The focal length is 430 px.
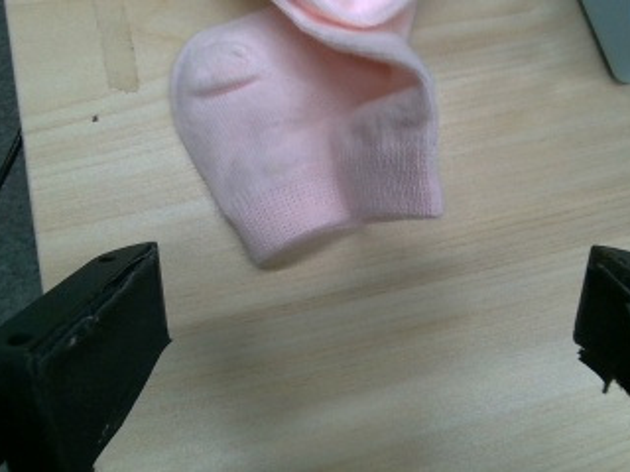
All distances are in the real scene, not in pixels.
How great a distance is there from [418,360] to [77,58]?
14.3cm

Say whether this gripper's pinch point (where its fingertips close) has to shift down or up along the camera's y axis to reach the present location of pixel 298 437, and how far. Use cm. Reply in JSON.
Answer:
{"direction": "down", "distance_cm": 5.0}

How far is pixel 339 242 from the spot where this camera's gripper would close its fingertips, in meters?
0.02

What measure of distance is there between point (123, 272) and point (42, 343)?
0.02 metres

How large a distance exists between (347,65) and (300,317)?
2.90 inches

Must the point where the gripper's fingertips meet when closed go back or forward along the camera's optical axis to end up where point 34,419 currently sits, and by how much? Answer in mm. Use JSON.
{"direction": "back", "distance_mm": 55}

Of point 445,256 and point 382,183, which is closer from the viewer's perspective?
point 382,183

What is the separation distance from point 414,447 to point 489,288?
52mm

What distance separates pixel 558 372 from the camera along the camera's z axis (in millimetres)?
127

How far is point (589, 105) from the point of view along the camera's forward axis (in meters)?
0.14

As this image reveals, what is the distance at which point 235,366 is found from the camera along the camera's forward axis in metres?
0.12

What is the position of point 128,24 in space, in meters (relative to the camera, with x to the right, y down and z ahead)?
(-0.061, -0.069, 0.141)

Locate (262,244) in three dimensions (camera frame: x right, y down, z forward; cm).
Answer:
(-1.5, 0.3, 12.6)

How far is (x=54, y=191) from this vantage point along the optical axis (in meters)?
0.13

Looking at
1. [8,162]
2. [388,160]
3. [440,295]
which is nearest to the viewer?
[388,160]

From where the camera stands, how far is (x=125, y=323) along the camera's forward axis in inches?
2.98

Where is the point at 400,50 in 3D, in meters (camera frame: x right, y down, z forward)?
(0.021, -0.046, 0.104)

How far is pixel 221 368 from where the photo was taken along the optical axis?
12.4 centimetres

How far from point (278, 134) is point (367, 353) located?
70 millimetres

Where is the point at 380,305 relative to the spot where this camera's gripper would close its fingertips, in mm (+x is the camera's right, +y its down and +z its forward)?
(6, 14, 15)

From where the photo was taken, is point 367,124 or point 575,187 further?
point 575,187

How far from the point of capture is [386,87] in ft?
0.36

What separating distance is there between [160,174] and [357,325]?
0.249 feet

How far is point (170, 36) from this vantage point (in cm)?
14.1

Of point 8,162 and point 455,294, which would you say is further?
point 8,162

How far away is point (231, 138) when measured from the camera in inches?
4.97

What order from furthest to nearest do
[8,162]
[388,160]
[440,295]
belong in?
[8,162], [440,295], [388,160]
